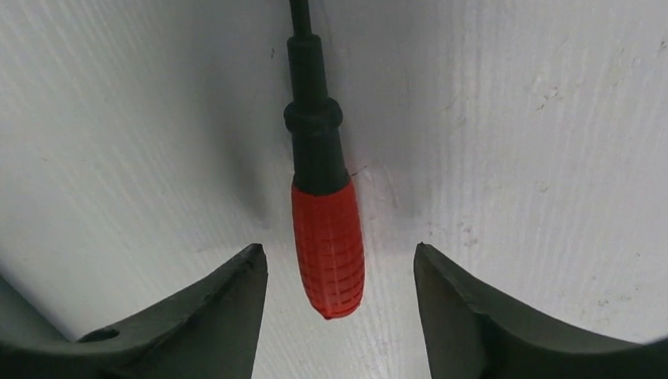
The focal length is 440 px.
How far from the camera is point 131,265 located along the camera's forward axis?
0.17 metres

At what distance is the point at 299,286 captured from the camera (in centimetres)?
18.1

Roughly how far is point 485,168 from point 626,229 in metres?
0.07

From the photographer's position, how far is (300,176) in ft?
0.42

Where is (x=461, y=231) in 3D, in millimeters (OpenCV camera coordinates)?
(48, 16, 160)

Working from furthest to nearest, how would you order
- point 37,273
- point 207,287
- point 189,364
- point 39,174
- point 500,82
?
1. point 37,273
2. point 39,174
3. point 500,82
4. point 207,287
5. point 189,364

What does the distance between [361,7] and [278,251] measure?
0.09 meters

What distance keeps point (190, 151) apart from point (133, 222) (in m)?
0.04

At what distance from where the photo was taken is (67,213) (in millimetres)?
155

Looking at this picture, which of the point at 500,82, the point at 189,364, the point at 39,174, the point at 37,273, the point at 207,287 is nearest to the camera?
the point at 189,364

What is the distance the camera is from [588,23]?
4.43 inches

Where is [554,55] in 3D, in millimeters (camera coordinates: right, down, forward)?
(61, -37, 118)

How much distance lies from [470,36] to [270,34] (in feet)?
0.17

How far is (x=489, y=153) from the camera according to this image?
0.453 ft

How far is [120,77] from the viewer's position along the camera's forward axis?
0.12 meters

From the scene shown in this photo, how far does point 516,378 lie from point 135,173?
5.03 inches

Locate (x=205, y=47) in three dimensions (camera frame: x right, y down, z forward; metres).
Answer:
(-0.035, -0.038, 0.118)

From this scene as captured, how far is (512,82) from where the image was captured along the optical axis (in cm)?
12.3

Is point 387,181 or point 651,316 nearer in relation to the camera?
point 387,181

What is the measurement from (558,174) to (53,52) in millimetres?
156

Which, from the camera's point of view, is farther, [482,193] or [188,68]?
[482,193]

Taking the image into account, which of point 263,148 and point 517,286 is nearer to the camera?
point 263,148

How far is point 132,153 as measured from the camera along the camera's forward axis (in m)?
0.14
